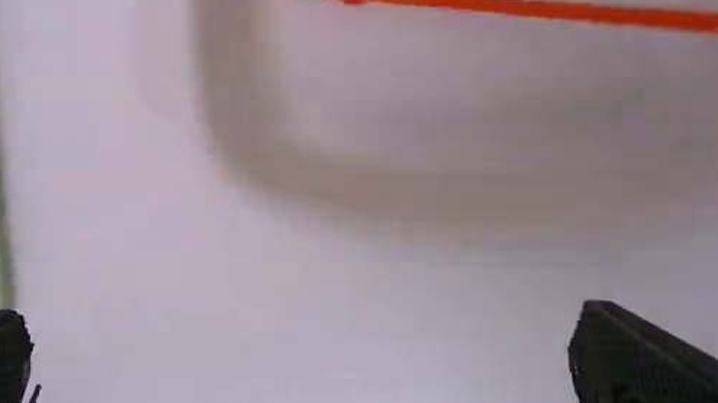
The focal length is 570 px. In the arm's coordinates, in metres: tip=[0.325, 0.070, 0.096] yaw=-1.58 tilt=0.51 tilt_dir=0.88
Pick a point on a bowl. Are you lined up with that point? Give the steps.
Bowl: pixel (443, 125)
Where the gripper would land: (445, 176)
Error right in the picture ≈ -0.002 m
Error up in the picture ≈ 0.019 m
Picture right, in the arm's axes = (cos(yaw), sin(yaw)) = (cos(-1.58), sin(-1.58)) = (-0.009, -1.000)
Picture up, in the arm's axes = (-sin(yaw), cos(yaw)) = (1.000, -0.009)
Move = error right × picture right + error up × picture up = -0.002 × (-0.009, -1.000) + 0.019 × (1.000, -0.009) = (0.019, 0.002) m
Target = tip + move = (0.325, 0.070) + (0.019, 0.002) = (0.344, 0.072) m
Length of the move = √(0.019² + 0.002²) = 0.019 m
Lined up (within 0.02 m)? 0.019 < 0.02, so yes
